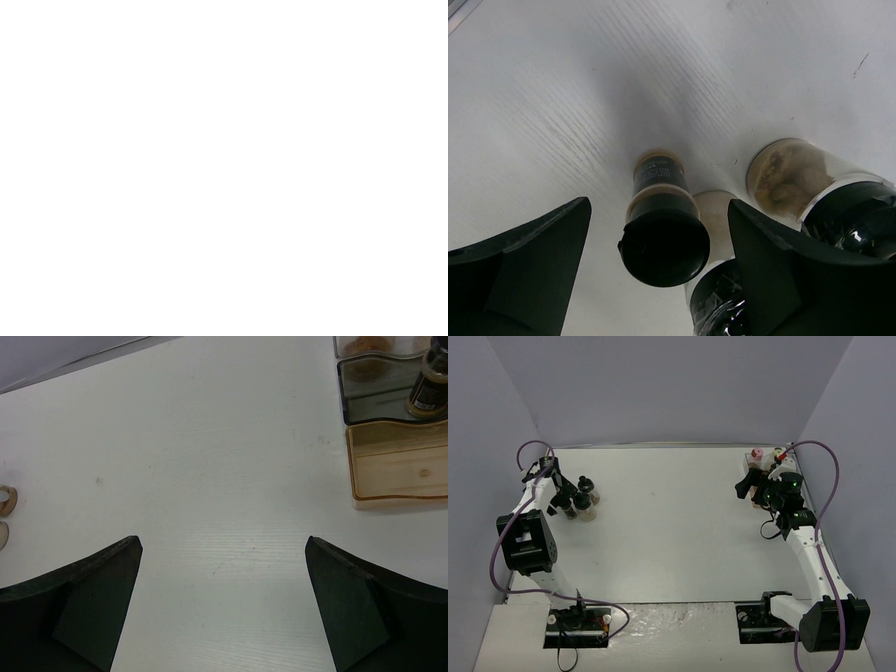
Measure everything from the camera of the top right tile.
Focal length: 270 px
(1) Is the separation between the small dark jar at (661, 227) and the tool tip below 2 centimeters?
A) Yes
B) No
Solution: B) No
